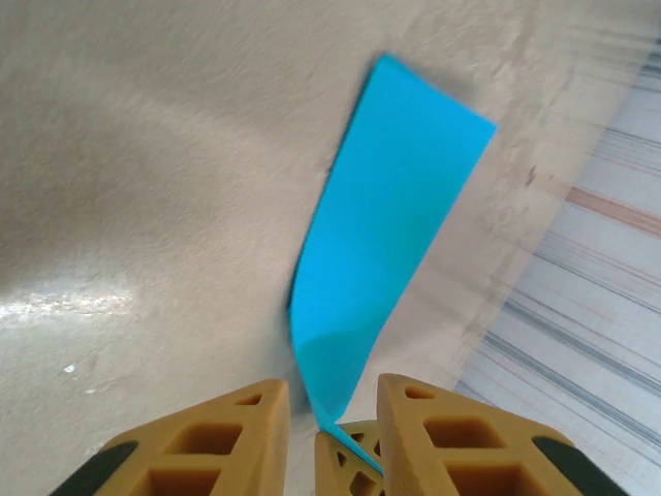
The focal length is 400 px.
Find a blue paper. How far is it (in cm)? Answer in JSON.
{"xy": [414, 145], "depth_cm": 16.7}
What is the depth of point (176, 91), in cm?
8.7
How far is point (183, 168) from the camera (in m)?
0.097
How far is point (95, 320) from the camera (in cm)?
9.9
